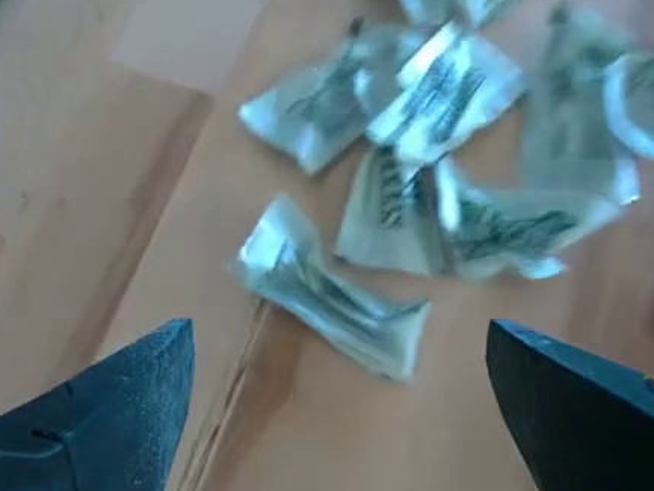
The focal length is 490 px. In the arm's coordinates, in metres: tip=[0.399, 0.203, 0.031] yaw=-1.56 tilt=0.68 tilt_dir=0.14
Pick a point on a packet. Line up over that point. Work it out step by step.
Packet: at (372, 327)
Spot straight below the gripper: (347, 354)
Error right in the picture ≈ 0.007 m
Error up in the picture ≈ 0.007 m
Picture right, in the arm's axes = (cos(yaw), sin(yaw)) = (cos(-1.56), sin(-1.56)) = (0.011, -1.000)
Picture up, in the arm's axes = (-sin(yaw), cos(yaw)) = (1.000, 0.011)
Move = error right × picture right + error up × picture up = 0.007 × (0.011, -1.000) + 0.007 × (1.000, 0.011) = (0.007, -0.007) m
New position = tip + move = (0.399, 0.203) + (0.007, -0.007) = (0.406, 0.196) m
Distance to move = √(0.007² + (-0.007)²) = 0.010 m
Lined up to begin with (within 0.02 m)? 0.010 < 0.02, so yes
